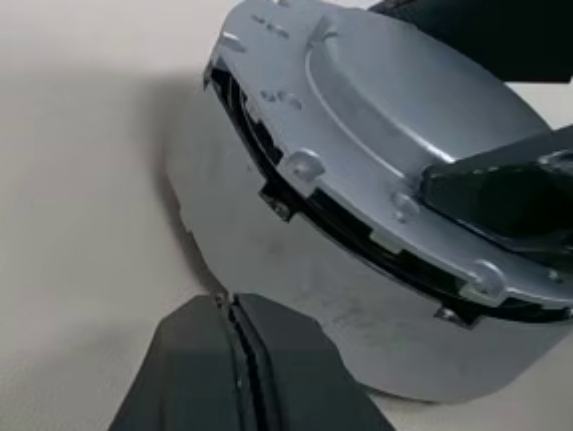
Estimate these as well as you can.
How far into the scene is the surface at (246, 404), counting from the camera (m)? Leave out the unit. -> 0.071
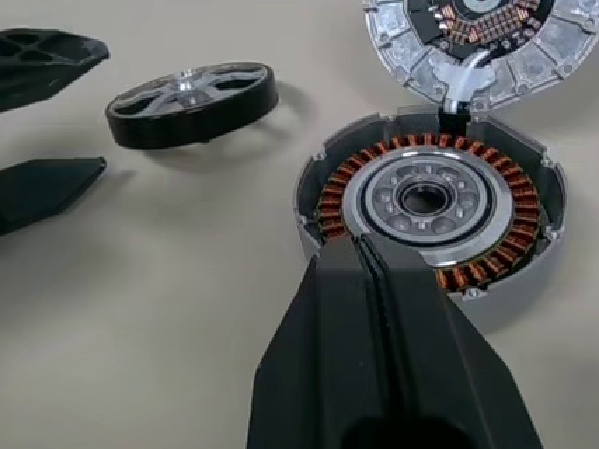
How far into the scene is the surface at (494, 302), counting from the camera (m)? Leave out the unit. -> 0.194
